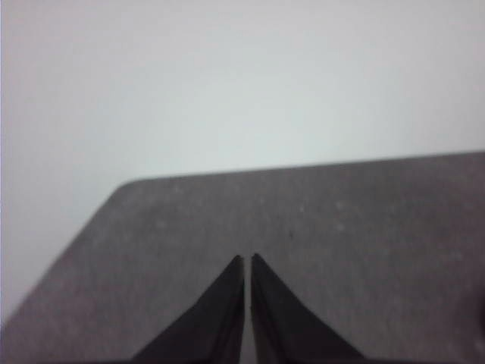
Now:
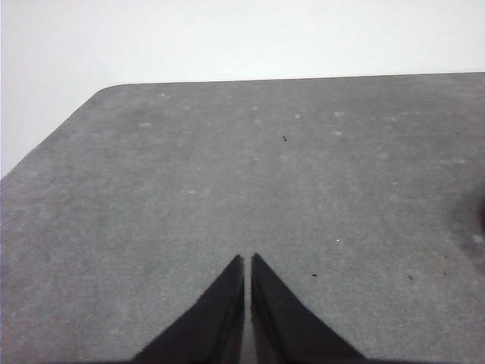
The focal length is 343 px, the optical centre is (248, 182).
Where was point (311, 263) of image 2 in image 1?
out of view
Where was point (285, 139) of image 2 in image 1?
[291, 235]
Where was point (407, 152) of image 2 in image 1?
[407, 247]
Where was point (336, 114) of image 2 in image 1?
[338, 205]
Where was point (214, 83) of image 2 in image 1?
[223, 174]
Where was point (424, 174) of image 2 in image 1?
[425, 272]
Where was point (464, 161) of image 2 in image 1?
[462, 256]
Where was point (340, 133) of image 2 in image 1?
[343, 228]
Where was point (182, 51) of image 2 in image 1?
[193, 148]
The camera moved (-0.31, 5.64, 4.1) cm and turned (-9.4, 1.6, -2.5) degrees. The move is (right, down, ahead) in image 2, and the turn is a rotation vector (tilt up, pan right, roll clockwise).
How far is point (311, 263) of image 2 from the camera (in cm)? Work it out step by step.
Same point in image 1: out of view, so can't triangulate
Depth by eye ≈ 28.1 cm
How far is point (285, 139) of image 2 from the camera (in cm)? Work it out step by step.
Same point in image 1: (291, 235)
Lens distortion: small
With the camera's turn undone = (291, 235) rotated by (9.4, -1.6, 2.5) degrees = (280, 180)
Shift in y = 180 - 139 = 41 px
Pixels from centre = 180 - 182 = -2 px
Depth = (focal length · move down - pixels from centre · move ahead) / shift = (343 · 5.64 - (-2) · 4.1) / 41 = (1934.52 - (-8.2)) / 41 = 1942.72 / 41 = 47.4 cm
